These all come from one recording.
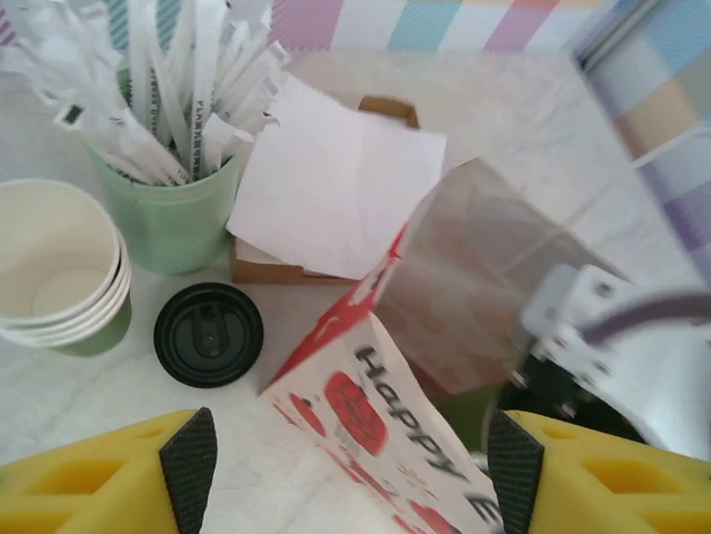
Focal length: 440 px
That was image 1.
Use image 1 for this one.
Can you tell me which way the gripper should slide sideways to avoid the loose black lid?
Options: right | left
right
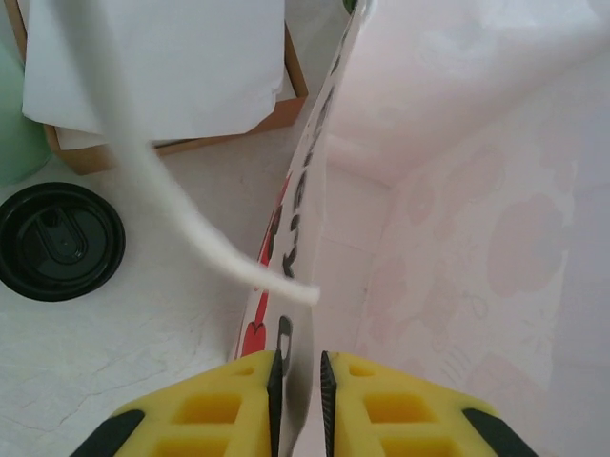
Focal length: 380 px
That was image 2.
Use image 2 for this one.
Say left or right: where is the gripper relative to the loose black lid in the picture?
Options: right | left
right
